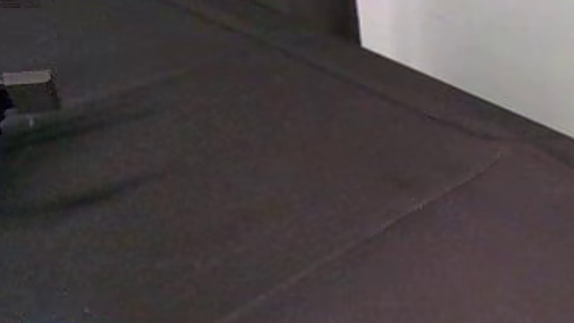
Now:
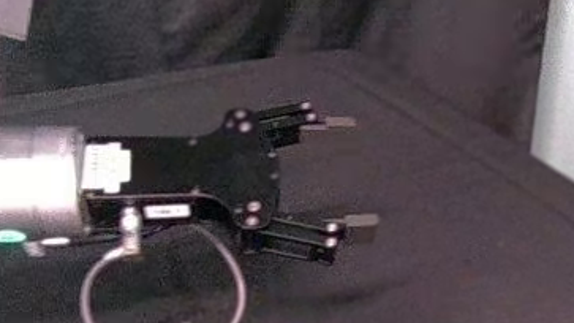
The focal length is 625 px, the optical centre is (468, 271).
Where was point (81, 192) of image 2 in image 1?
out of view
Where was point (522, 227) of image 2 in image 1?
[315, 105]
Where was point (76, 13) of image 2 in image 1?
out of view
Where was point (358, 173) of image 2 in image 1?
[132, 76]
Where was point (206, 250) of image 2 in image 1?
out of view
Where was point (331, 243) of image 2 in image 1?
out of view
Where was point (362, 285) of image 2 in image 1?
[111, 182]
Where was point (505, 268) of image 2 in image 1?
[286, 145]
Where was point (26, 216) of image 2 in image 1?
out of view
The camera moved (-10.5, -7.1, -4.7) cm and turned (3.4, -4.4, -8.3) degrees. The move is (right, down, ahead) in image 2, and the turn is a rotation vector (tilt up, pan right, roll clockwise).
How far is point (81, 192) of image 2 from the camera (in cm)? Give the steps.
In image 1: out of view, so can't triangulate
Estimated depth ≈ 30.7 cm
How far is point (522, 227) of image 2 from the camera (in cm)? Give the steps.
In image 1: (315, 105)
Lens distortion: small
With the camera's turn undone = (315, 105) rotated by (-3.4, 4.4, 8.3) degrees = (389, 130)
Disparity in x = 389 - 522 = -133 px
Pixels from centre = 389 - 468 = -79 px
Depth = (focal length * move right - pixels from centre * move ahead) / disparity = (625 * (-10.5) - (-79) * (-4.7)) / (-133) = (-6562.5 - 371.3) / (-133) = -6933.8 / (-133) = 52.1 cm
